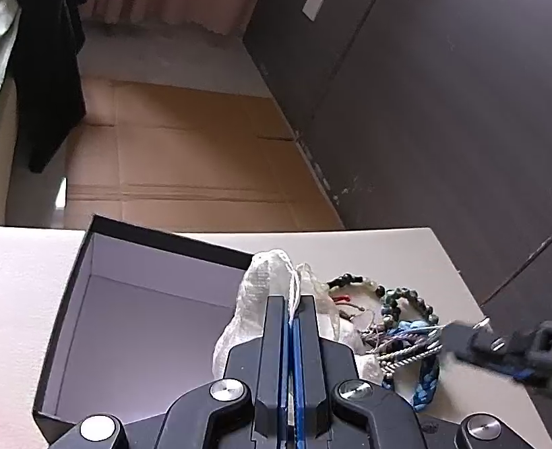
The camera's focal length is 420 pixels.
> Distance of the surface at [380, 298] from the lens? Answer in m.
Close to 0.337m.
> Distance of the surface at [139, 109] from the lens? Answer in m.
Close to 1.128m.
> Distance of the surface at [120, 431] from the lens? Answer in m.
Close to 0.067m.
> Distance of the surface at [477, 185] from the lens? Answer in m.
Close to 0.744m.
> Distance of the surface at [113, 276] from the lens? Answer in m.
Close to 0.251m.
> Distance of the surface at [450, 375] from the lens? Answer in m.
Close to 0.304m.
